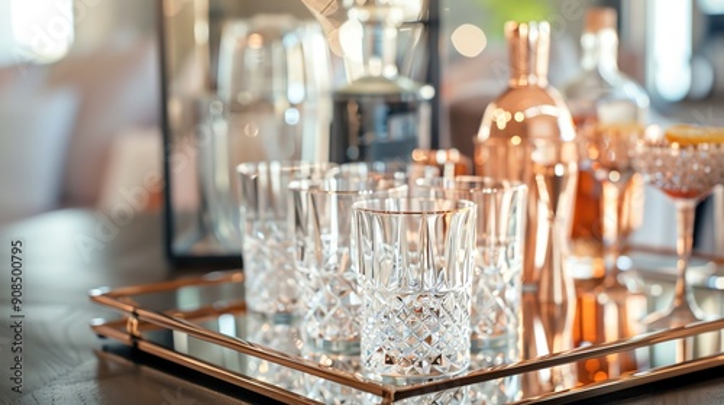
**Question:** depth from camera for the bottle neck at [529, 55]
Use m.
**Answer:** 1.50 metres

**Question:** depth from camera for the glass rim at [435, 211]
Use m.
**Answer:** 1.25 metres

**Question:** depth from camera for pixel [432, 310]
Use m.
**Answer:** 1.26 metres

**Question:** depth from camera for pixel [362, 242]
Use m.
**Answer:** 1.26 metres

**Question:** depth from camera for pixel [540, 323]
Use m.
**Answer:** 1.43 metres

**Question:** depth from camera for pixel [341, 207]
Use m.
**Answer:** 1.34 metres

**Question:** Distance, the bottle neck at [529, 55] to the glass rim at [435, 211]? Use m.
**Answer:** 0.30 metres

